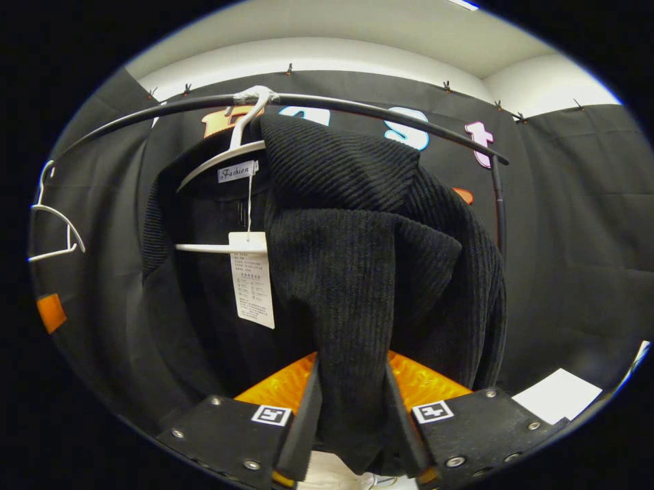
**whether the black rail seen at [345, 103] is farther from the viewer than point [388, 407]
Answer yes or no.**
yes

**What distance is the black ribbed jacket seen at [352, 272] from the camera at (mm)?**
I'd estimate 108 millimeters.

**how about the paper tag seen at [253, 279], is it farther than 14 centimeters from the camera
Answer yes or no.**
yes

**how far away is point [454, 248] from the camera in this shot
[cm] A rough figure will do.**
Depth: 10 centimeters.

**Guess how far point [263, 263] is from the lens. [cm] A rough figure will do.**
Roughly 18 centimeters from the viewpoint.

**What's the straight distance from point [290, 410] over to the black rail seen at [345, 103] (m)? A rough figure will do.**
Straight line: 0.32 meters.

